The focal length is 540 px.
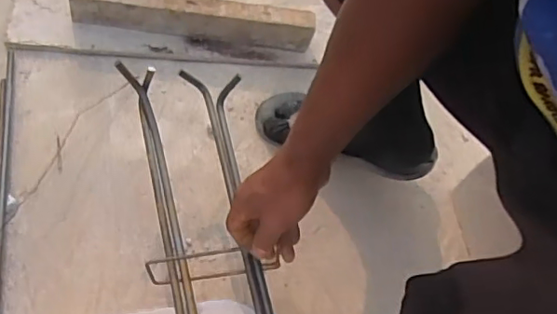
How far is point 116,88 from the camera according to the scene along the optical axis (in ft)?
2.679

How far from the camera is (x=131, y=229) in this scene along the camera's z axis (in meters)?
0.744

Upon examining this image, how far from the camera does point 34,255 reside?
676 millimetres

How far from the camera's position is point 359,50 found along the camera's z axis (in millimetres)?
425

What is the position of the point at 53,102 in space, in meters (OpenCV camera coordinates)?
(-0.349, -0.085, 0.803)

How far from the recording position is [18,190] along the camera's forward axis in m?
0.711

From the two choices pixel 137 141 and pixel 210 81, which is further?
pixel 210 81

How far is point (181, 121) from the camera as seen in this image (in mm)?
829

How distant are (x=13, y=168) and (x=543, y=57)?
0.671 m

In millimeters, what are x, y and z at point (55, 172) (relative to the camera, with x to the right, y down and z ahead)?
(-322, 23, 746)

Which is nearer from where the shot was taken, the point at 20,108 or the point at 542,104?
the point at 542,104

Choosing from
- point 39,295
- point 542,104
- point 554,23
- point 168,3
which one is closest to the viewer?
point 554,23

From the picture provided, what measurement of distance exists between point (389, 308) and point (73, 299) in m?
0.413

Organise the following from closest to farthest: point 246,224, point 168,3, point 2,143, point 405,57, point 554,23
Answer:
point 554,23 → point 405,57 → point 246,224 → point 2,143 → point 168,3

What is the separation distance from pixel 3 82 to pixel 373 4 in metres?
0.651

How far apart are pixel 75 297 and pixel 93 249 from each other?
0.242 feet

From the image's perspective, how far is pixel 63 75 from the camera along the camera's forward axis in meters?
0.832

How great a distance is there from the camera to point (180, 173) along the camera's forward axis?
0.794 metres

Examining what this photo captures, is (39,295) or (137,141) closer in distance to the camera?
(39,295)

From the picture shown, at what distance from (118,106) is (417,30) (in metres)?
0.524

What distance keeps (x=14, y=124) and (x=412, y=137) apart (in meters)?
0.581

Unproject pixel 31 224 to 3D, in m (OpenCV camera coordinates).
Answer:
(-0.337, 0.091, 0.698)

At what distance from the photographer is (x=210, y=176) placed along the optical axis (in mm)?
815
